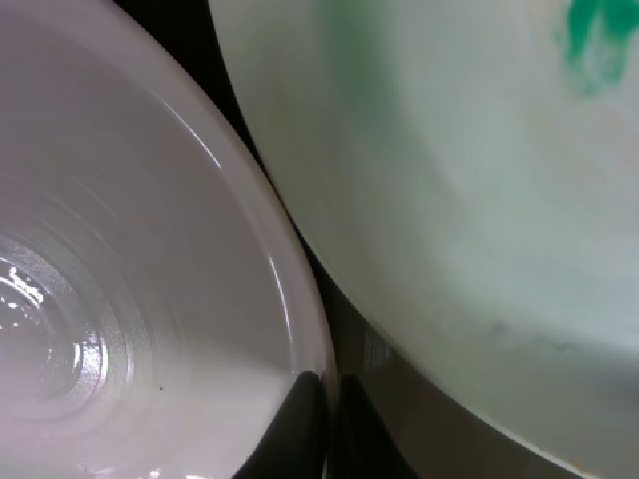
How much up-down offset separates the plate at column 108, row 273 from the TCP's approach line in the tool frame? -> Up: 2.1 cm
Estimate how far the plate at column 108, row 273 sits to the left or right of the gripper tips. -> Left: 5.2 cm
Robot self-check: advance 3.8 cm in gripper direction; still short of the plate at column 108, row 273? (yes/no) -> No
